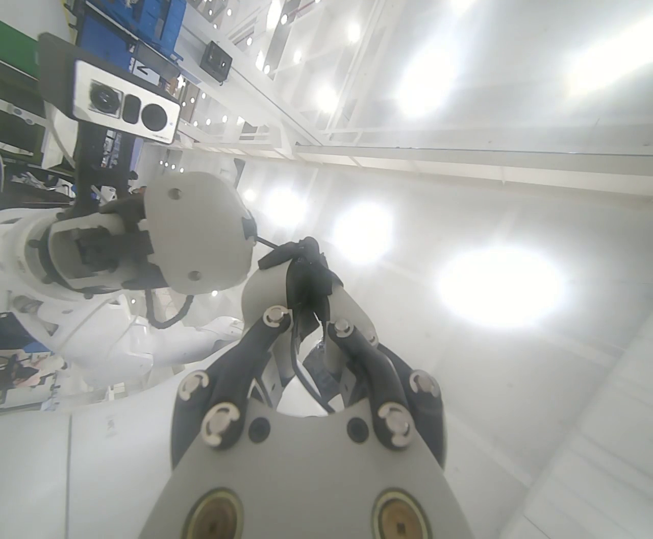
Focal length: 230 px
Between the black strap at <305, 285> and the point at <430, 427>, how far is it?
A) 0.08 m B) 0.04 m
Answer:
A)
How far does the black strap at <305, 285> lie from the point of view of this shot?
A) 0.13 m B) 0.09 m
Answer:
A)
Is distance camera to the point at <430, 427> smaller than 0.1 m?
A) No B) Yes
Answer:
B)
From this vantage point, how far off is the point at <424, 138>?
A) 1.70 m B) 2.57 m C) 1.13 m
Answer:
B)
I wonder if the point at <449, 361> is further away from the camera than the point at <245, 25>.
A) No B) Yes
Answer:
A)
